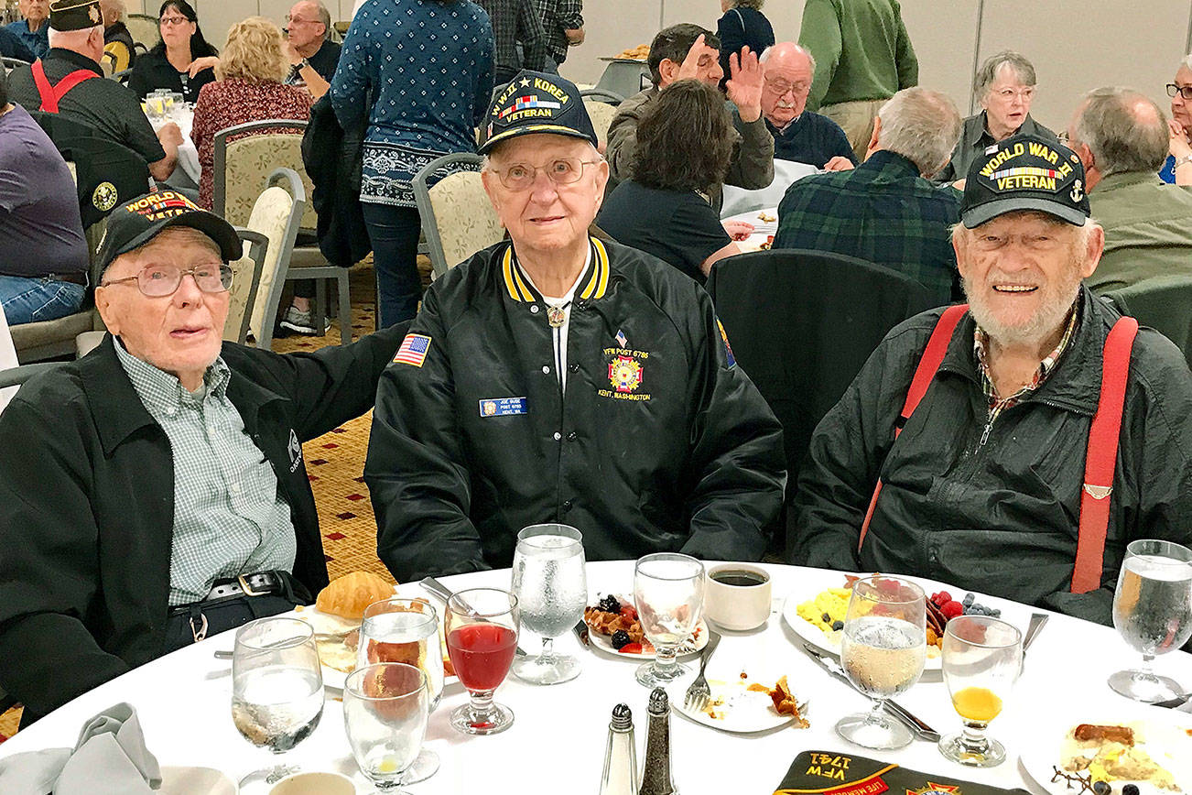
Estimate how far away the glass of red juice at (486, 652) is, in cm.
130.4
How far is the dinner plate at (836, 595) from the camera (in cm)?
157.9
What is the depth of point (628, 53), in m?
9.273
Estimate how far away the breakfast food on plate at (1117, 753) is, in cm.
124.4
